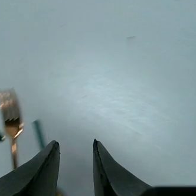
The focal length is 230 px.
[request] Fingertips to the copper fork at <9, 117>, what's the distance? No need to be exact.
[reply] 17 cm
